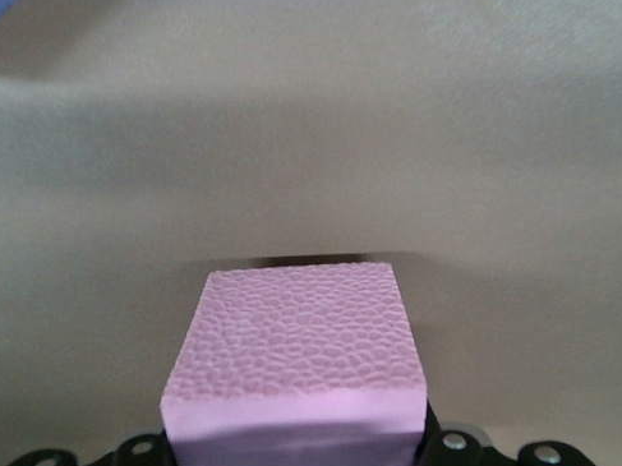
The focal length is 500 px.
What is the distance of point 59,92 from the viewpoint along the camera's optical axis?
168 millimetres

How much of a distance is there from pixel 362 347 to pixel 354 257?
0.208 ft

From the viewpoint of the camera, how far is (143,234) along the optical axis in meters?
0.181

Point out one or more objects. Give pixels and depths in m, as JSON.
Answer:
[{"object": "pink block", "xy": [296, 393], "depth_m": 0.104}]

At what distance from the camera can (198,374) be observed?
0.113 meters

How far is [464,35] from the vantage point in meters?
0.151

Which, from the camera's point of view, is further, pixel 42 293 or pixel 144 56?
pixel 42 293

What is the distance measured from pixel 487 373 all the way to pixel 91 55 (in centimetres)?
18.2

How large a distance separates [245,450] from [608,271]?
0.140 m

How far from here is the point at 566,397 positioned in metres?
0.190

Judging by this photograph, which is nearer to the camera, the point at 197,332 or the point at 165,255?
the point at 197,332

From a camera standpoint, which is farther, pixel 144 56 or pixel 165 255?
pixel 165 255

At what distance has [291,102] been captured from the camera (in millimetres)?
162

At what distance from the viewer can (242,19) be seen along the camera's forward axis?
15.5cm

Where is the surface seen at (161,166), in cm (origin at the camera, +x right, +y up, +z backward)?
(-5.1, 2.3, -17.3)

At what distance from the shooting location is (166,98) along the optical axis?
165mm

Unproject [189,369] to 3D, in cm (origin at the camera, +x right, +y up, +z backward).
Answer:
(-2.7, -3.1, -11.5)

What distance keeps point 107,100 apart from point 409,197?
0.350 feet
